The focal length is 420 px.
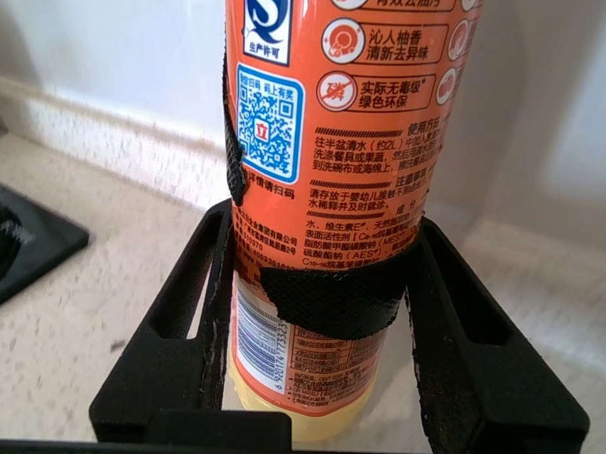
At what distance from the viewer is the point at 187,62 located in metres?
0.221

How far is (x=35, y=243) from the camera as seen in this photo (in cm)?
22.6

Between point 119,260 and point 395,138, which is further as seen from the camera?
point 119,260

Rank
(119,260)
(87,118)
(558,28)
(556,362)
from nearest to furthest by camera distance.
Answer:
(558,28)
(556,362)
(119,260)
(87,118)

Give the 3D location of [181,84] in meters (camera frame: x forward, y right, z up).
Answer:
(0.231, -0.068, 0.079)

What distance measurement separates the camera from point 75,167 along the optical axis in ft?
0.989

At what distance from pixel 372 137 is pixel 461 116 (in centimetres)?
9.6

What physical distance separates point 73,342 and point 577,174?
0.212 m

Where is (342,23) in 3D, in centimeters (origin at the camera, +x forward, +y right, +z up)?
(7.3, 0.7, 3.5)

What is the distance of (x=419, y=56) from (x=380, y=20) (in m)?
0.011

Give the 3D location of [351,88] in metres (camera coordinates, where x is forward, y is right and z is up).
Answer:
(0.079, 0.009, 0.026)

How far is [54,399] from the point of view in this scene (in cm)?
15.8

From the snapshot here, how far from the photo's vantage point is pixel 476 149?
169 mm

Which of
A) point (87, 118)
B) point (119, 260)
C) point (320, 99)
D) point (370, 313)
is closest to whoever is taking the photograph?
point (320, 99)

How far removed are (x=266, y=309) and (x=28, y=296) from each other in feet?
0.502

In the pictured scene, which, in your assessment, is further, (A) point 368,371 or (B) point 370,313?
(A) point 368,371

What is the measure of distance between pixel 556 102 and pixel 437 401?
11.1 centimetres

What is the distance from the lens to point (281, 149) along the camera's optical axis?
89 millimetres

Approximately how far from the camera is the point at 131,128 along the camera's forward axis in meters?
0.262

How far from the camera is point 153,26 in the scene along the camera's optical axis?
22.0 centimetres

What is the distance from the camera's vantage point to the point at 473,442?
0.244 ft

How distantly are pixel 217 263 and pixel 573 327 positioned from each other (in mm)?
162

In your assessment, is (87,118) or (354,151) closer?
(354,151)
